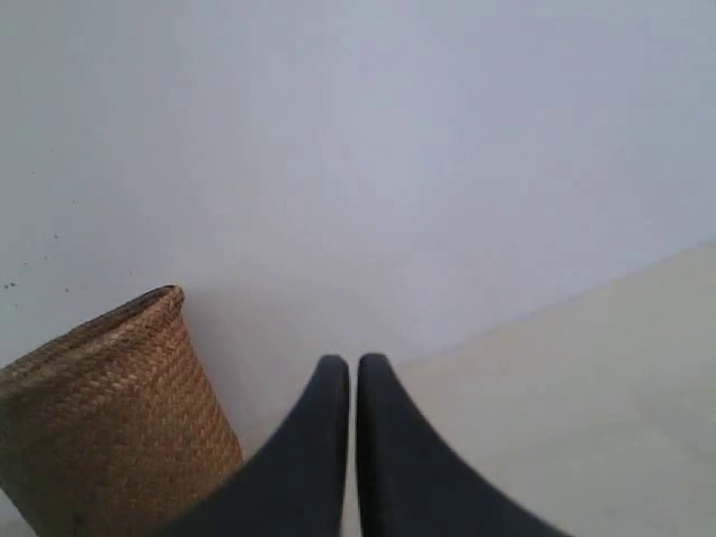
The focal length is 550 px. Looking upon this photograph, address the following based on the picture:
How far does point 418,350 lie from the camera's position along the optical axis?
0.713 metres

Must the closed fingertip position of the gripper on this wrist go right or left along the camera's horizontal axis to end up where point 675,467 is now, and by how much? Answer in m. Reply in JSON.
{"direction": "right", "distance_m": 0.225}

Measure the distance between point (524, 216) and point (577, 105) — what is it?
0.136m

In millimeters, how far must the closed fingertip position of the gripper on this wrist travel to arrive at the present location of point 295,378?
632

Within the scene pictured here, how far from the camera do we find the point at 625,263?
26.39 inches

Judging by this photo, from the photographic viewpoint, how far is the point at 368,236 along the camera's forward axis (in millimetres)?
670

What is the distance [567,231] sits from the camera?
661mm

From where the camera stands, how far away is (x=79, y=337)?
654mm

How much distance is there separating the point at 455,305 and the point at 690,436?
314 mm

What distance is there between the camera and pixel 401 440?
0.082 m

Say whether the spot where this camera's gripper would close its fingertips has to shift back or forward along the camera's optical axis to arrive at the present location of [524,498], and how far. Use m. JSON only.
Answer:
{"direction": "forward", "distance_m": 0.308}

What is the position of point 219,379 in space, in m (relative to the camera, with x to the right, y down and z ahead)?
(-0.181, 0.178, 0.732)

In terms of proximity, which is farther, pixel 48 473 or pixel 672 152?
pixel 672 152

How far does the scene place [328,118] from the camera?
0.629 m

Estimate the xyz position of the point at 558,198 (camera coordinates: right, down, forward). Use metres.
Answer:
(0.237, -0.055, 0.650)

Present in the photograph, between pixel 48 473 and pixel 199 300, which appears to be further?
pixel 199 300

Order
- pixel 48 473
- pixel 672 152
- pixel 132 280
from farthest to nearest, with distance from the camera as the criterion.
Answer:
pixel 132 280, pixel 672 152, pixel 48 473

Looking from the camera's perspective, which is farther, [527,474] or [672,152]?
[672,152]

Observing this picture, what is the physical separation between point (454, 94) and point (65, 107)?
44.1cm

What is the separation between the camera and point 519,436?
0.495m

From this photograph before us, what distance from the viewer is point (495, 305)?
69.1cm

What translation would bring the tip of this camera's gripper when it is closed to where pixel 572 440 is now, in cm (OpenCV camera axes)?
(18.0, 13.0, 34.2)

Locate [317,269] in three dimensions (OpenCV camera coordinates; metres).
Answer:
(-0.049, 0.030, 0.683)

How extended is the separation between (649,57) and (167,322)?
0.580 meters

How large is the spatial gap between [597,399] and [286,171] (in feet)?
1.319

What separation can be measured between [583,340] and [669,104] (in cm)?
27.8

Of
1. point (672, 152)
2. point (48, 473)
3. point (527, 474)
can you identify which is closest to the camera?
point (527, 474)
